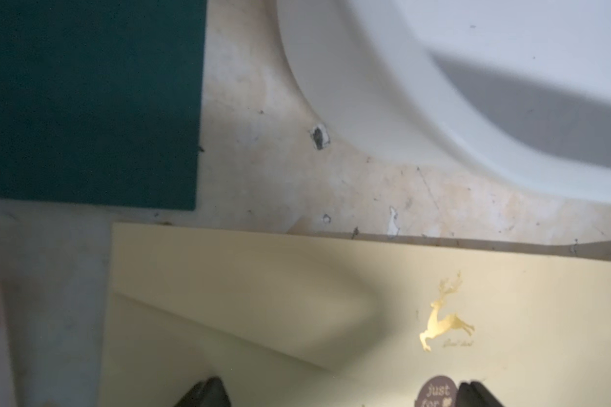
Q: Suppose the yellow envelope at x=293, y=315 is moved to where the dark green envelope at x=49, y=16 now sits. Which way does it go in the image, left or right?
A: Left.
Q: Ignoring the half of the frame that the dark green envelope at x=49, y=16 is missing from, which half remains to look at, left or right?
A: Left.
